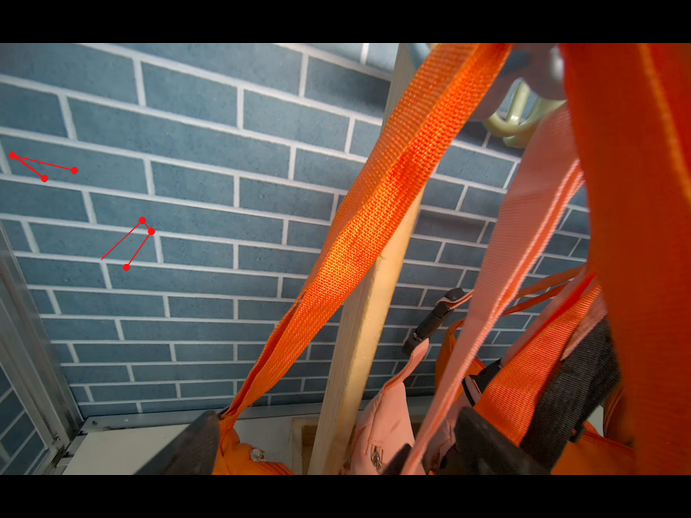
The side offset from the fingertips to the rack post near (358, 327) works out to 0.5 inches right.
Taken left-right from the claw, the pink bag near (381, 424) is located 1.7 inches right.
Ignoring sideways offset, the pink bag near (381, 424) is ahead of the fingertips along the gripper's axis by 3.3 inches.
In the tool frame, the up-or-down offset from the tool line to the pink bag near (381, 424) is 5.4 inches down.
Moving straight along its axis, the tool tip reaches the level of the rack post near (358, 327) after 2.5 inches.
